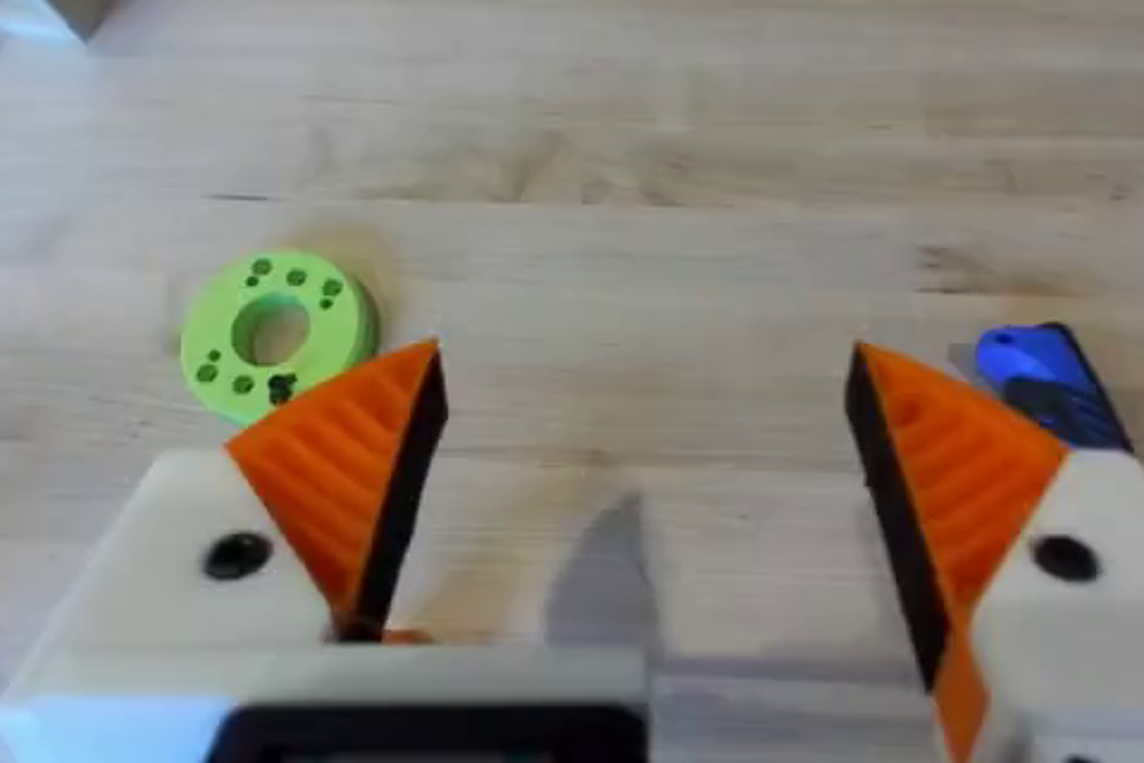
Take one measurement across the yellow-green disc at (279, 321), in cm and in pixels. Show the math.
True size ~ 9.0 cm
Endpoints: (183, 376), (353, 280)
Apparent size = sqrt((353 - 183)**2 + (376 - 280)**2) = 195 px
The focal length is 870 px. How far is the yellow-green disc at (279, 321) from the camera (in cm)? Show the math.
Distance from the camera = focal length * true size / apparent size = 870 * 9.0 / 195 = 40.2 cm
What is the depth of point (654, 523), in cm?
39.8
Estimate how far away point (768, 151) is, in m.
0.471
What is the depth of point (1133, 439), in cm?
40.6
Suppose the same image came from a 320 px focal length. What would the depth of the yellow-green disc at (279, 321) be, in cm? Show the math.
Distance from the camera = focal length * true size / apparent size = 320 * 9.0 / 195 = 14.8 cm
